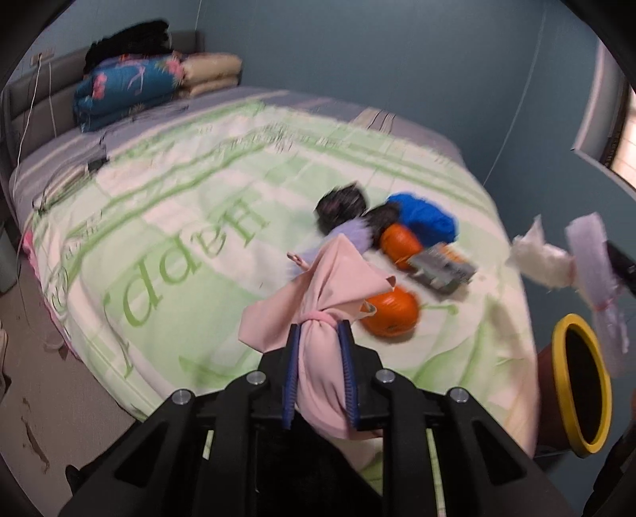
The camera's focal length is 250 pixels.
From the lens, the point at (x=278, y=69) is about 138.1 cm away.
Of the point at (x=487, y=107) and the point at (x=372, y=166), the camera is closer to the point at (x=372, y=166).
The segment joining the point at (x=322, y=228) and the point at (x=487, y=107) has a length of 165.8 cm.
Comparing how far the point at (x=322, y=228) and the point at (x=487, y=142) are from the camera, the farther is the point at (x=487, y=142).
